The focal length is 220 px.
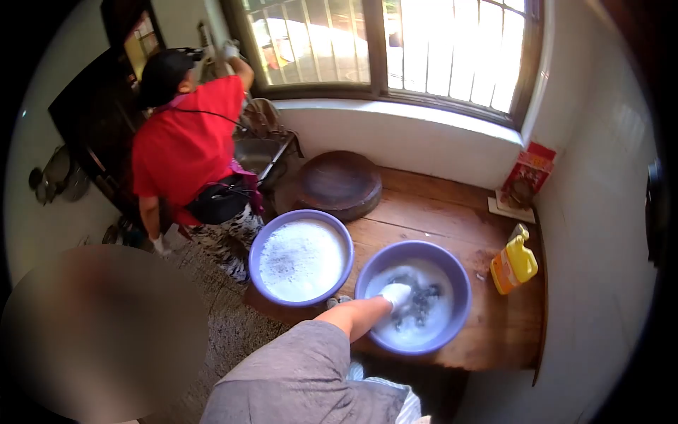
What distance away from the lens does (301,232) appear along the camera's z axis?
767 millimetres

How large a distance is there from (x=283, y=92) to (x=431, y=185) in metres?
0.852

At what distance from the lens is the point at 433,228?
828 mm

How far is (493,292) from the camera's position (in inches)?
24.43

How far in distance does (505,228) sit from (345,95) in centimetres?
100.0

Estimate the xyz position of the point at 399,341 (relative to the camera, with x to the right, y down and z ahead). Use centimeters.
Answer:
(19.3, 37.2, 53.1)

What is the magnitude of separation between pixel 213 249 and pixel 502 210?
1.383 metres

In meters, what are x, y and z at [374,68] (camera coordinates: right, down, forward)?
(0.181, -0.634, 0.786)

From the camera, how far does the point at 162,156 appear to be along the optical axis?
51.3cm

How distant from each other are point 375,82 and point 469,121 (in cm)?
47.4

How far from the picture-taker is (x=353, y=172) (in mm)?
966

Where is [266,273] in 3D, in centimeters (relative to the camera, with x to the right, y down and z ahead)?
(-23.0, 20.6, 70.1)

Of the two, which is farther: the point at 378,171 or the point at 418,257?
the point at 378,171

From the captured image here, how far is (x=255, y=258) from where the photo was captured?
0.701m

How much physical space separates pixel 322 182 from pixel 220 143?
47.5cm

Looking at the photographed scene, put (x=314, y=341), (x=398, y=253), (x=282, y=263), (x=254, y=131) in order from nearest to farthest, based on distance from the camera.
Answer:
1. (x=314, y=341)
2. (x=398, y=253)
3. (x=282, y=263)
4. (x=254, y=131)

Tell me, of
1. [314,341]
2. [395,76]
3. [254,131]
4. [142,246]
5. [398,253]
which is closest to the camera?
[314,341]

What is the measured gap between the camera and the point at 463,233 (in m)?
0.793

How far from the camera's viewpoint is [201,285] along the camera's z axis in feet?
4.910

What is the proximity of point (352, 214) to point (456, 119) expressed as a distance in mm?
655

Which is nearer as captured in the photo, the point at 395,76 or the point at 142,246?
the point at 395,76

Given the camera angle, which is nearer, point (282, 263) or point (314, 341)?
point (314, 341)

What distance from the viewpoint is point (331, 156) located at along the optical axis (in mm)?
1065
